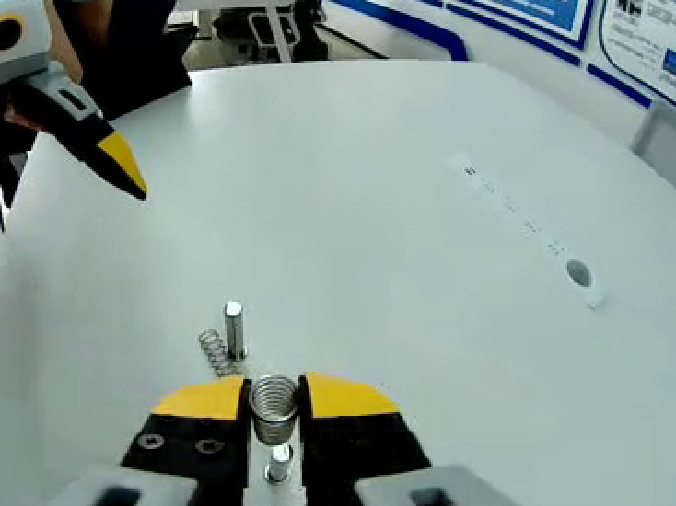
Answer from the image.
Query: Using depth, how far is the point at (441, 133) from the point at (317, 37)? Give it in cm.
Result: roughly 222.1 centimetres
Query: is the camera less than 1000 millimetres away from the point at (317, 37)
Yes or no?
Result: no
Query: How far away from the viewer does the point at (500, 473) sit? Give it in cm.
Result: It's 23.2 centimetres away.
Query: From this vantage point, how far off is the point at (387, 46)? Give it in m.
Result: The camera is 3.169 metres from the point at (387, 46).
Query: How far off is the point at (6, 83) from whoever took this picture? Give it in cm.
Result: Its depth is about 17.0 centimetres.
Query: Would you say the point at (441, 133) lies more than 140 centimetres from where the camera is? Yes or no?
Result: no
